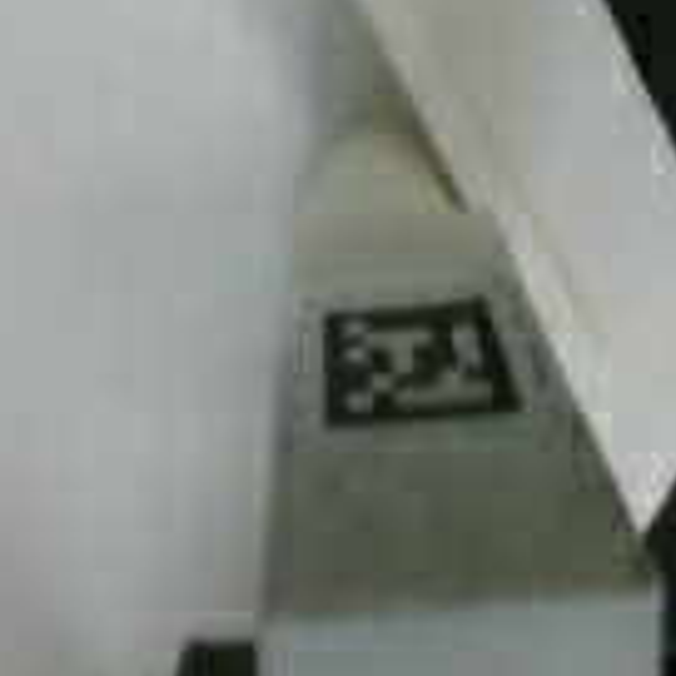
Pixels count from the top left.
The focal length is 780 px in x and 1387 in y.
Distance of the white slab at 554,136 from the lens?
123 mm
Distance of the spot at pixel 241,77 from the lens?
144 mm
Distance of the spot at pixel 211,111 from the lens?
145 mm
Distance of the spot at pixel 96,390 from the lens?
154 mm
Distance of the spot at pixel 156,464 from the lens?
158 mm
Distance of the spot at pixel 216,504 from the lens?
160 mm
